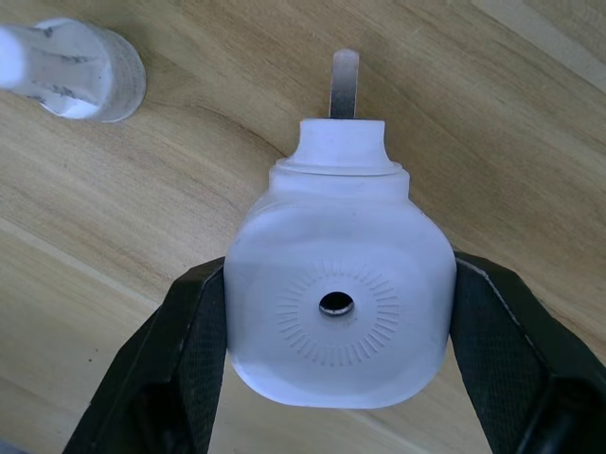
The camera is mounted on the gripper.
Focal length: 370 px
<question>which one closer to camera, the white heater at pixel (338, 301) or the spot at (495, 155)?</question>
<answer>the white heater at pixel (338, 301)</answer>
<question>how far past the spot at (514, 327) is the spot at (556, 41), depth-wise</question>
<answer>4.1 cm</answer>
<question>the spot at (236, 142) further than 20 cm from cam
(yes/no)</question>
<answer>no</answer>
